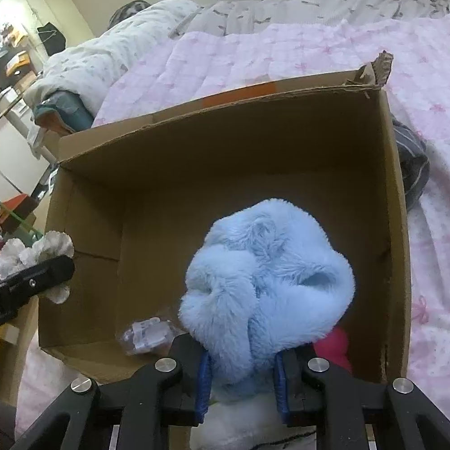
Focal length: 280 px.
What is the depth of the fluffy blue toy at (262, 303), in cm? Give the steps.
Physical size: about 5.3 cm
Opposite edges: (205, 237), (299, 346)
Apparent size = sqrt((299 - 205)^2 + (346 - 237)^2) = 144 px
Depth = focal length * physical size / apparent size = 280 * 5.3 / 144 = 10.3 cm
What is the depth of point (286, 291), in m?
0.093
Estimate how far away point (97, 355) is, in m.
0.213
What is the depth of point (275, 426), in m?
0.080
